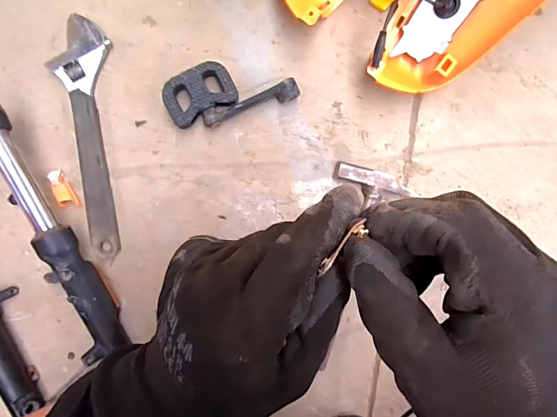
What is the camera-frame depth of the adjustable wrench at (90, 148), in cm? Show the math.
Opposite edges: (82, 15), (93, 249)
True size across the line of sight ≈ 29.6 cm
Apparent size = √((93 − 82)² + (249 − 15)²) = 234 px
Focal length ≈ 370 px
Distance = focal length × true size ÷ apparent size = 370 × 29.6 ÷ 234 = 46.8 cm
